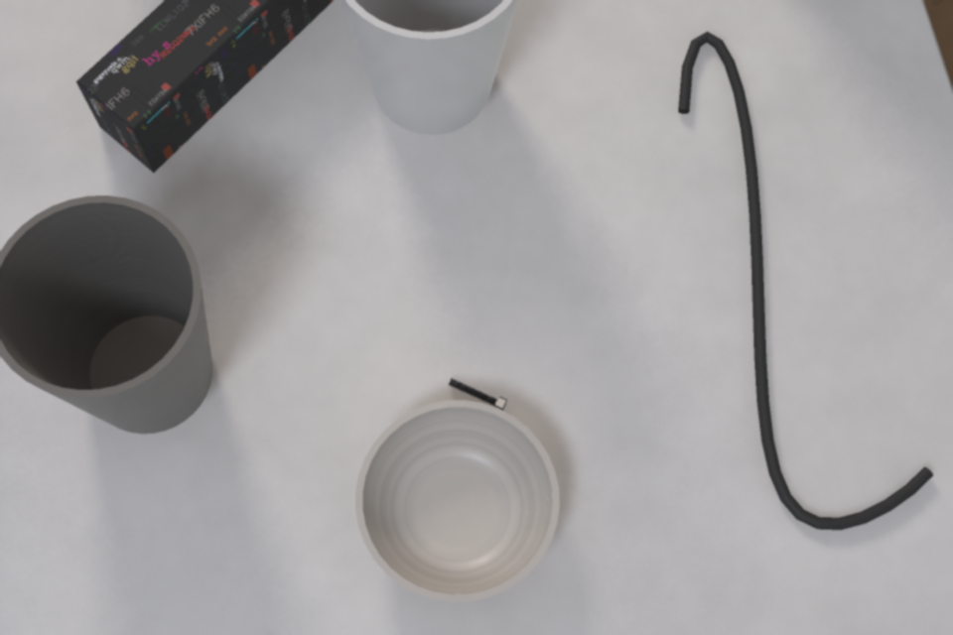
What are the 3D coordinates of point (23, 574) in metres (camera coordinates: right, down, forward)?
(-0.193, 0.110, 0.601)

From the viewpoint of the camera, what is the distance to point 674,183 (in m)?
0.664

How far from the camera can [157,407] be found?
22.41 inches

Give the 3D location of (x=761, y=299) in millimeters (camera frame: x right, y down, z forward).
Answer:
(129, -8, 641)

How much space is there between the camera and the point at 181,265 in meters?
0.562

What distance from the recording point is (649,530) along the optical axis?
2.008ft

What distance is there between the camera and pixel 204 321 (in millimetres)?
556

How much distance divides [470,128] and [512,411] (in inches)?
5.51

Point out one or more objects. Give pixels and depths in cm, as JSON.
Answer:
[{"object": "bolt", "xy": [478, 395], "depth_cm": 62.5}, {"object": "cup", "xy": [107, 313], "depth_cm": 61.9}]

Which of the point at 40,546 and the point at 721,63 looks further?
the point at 721,63

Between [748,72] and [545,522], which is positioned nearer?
[545,522]

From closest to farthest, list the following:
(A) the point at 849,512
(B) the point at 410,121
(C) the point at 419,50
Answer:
(C) the point at 419,50, (A) the point at 849,512, (B) the point at 410,121

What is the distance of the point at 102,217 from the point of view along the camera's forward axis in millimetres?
553

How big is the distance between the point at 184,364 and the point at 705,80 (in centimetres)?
29.3

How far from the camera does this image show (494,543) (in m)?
0.605

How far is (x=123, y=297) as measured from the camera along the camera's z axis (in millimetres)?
614

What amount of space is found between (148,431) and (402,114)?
0.602 feet

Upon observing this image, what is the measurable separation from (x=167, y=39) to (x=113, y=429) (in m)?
0.175
